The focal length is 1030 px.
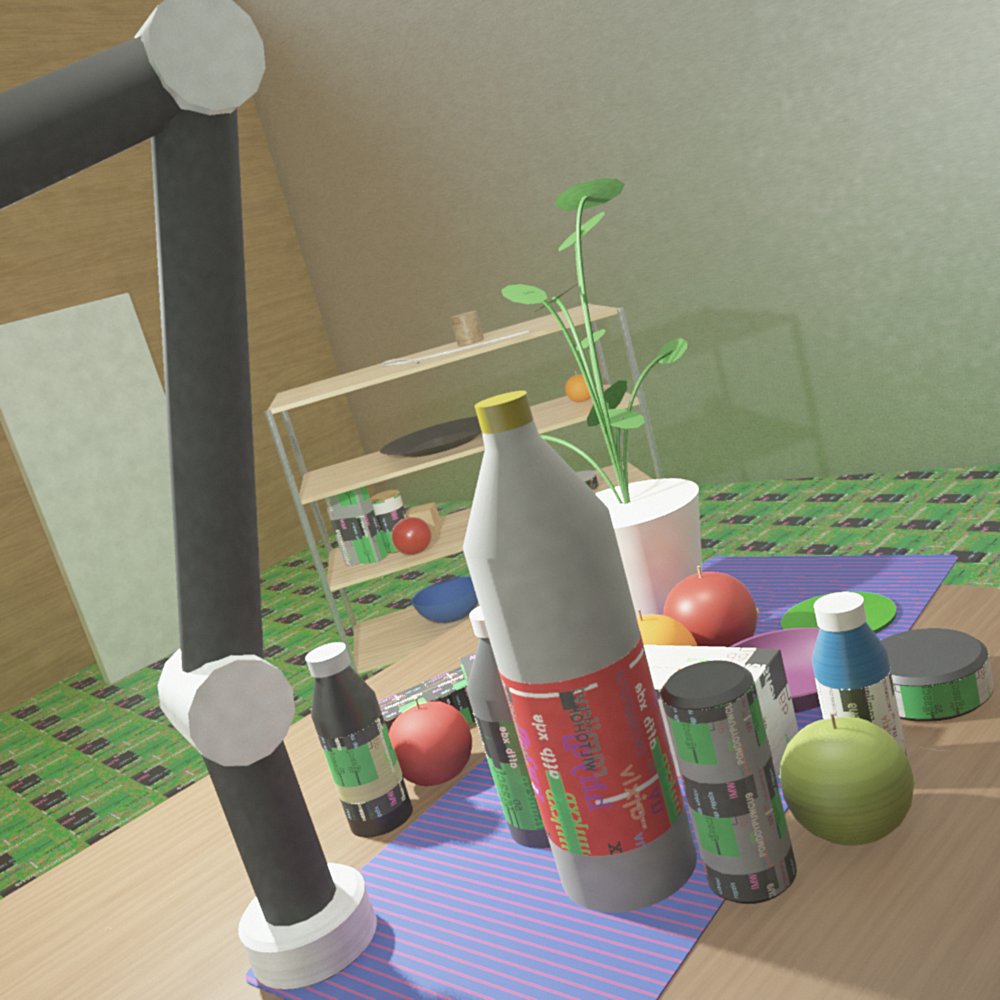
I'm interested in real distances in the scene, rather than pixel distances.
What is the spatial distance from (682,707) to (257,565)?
0.848 feet

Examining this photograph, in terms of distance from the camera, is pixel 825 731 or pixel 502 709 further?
pixel 502 709

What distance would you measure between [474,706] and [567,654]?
0.139 metres

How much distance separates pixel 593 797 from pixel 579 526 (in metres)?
0.161

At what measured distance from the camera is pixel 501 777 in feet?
2.282

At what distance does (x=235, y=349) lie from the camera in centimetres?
58.5

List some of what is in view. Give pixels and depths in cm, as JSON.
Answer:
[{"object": "bottle", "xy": [356, 745], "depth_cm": 75.5}]

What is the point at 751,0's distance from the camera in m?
3.282

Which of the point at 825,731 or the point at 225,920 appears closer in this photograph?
the point at 825,731

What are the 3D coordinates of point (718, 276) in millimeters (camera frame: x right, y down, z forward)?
(782, -800, 3682)

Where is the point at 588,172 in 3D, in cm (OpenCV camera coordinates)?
(33.0, -122.0, 383.3)

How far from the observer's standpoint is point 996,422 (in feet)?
10.860

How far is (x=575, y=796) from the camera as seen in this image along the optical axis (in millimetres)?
599

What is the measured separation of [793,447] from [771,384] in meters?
0.246

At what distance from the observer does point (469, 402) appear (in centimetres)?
457.7

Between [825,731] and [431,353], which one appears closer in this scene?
[825,731]

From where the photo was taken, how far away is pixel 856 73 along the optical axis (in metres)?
3.181

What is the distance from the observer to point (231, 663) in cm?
58.5
